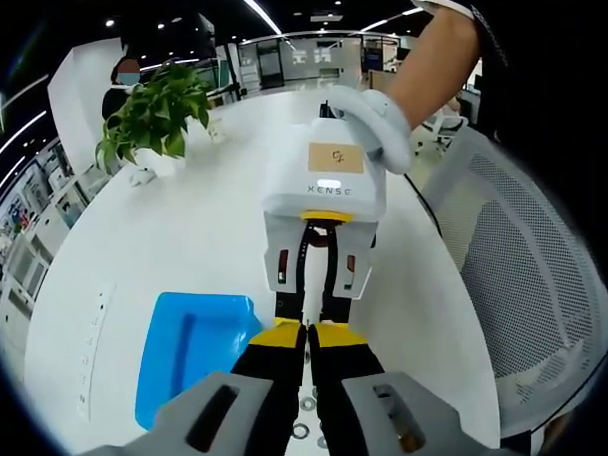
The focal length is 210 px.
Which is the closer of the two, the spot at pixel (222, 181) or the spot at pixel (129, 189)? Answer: the spot at pixel (222, 181)
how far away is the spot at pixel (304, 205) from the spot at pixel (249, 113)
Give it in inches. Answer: 43.1 inches
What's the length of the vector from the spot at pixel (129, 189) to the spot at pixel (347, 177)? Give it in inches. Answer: 31.3 inches
